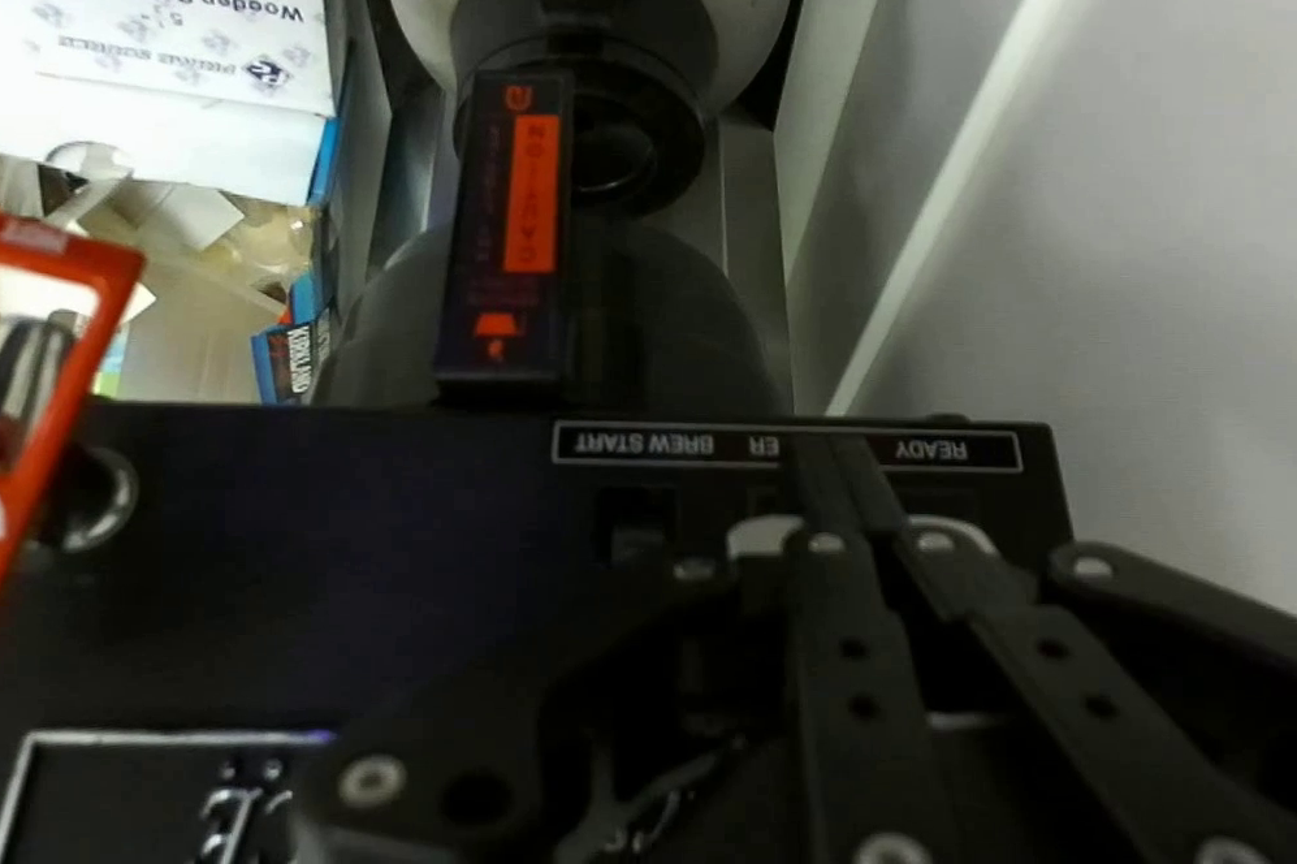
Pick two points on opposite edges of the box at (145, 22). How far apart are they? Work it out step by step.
True span ≈ 15.1 cm
Opposite edges: (11, 22), (342, 22)
Span in the image = 342 − 11 = 331 px
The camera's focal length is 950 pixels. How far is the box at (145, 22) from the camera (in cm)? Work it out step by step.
Distance from the camera = focal length × true span ÷ span in the image = 950 × 15.1 ÷ 331 = 43.3 cm
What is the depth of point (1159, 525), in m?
0.277
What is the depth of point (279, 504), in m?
0.172
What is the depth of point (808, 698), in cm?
9.0
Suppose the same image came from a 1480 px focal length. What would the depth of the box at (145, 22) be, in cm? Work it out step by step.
Distance from the camera = focal length × true span ÷ span in the image = 1480 × 15.1 ÷ 331 = 67.5 cm
